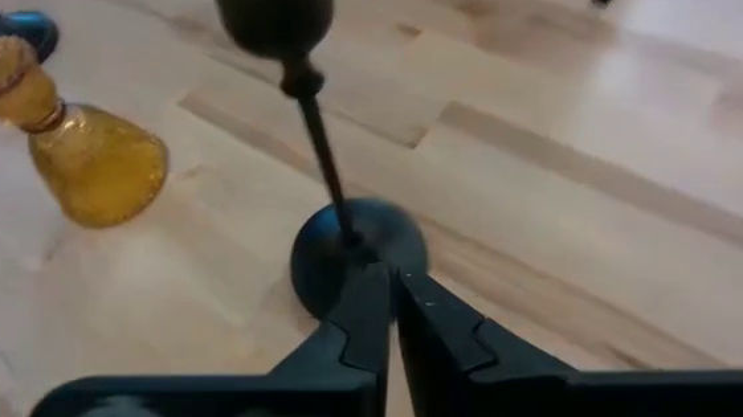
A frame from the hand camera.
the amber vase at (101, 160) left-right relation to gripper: Left
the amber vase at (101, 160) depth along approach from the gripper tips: 13.1 centimetres
